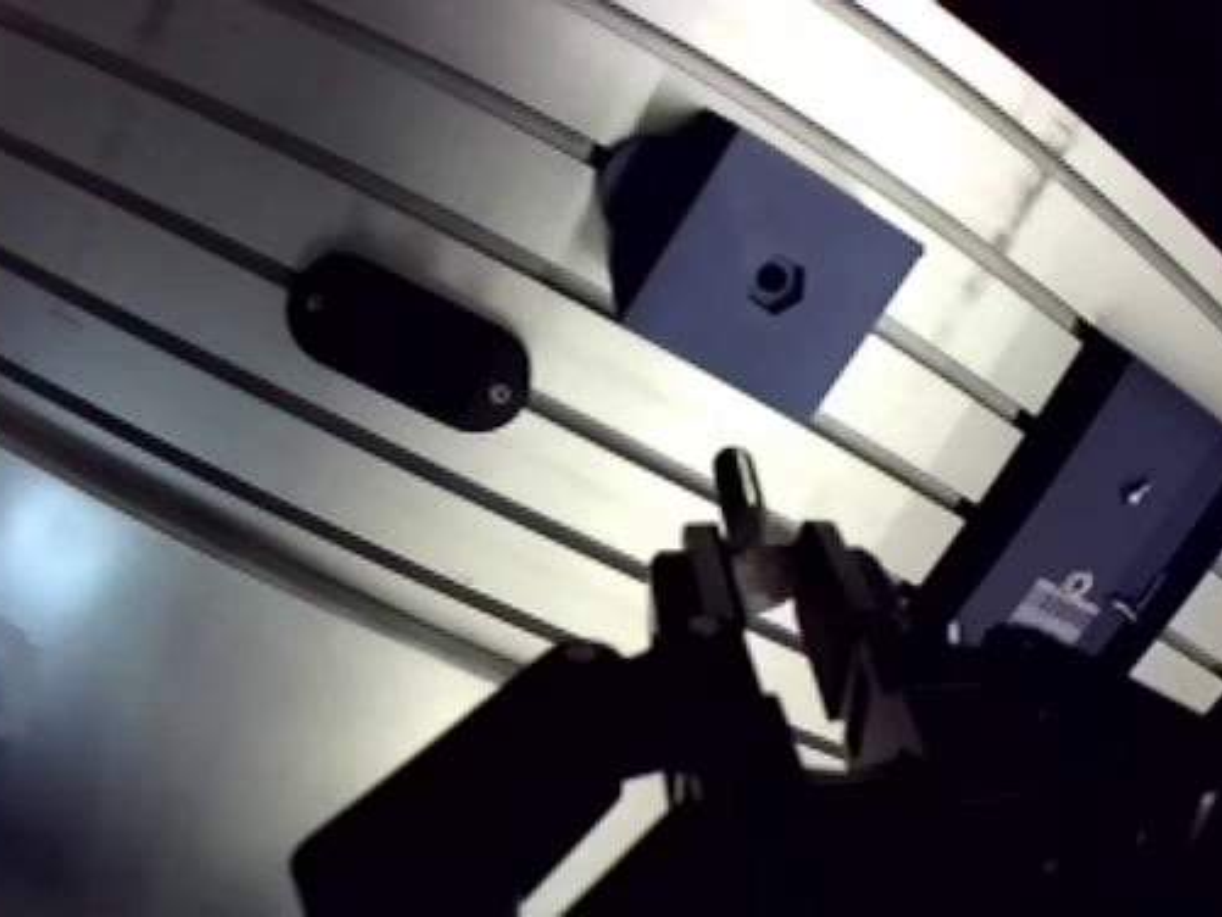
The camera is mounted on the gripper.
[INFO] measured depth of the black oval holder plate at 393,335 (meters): 0.354
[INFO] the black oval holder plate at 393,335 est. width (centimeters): 4.3
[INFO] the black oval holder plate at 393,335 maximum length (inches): 4.1
